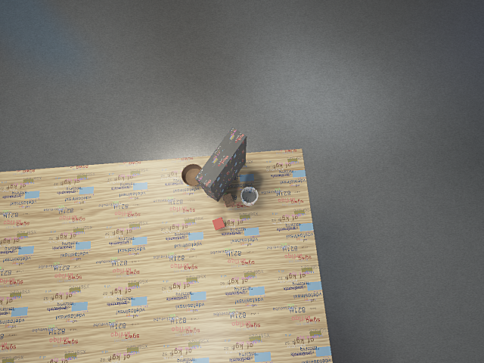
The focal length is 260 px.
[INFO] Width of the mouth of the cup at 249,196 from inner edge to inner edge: 5 cm
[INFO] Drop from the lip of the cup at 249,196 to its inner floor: 5 cm
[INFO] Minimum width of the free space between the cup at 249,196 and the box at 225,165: 5 cm
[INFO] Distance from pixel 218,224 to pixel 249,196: 15 cm
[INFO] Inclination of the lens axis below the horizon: 77°
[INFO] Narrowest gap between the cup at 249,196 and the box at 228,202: 3 cm
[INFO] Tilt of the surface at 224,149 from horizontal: 0°
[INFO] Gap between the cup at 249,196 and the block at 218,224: 9 cm
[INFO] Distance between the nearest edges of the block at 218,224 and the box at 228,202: 4 cm
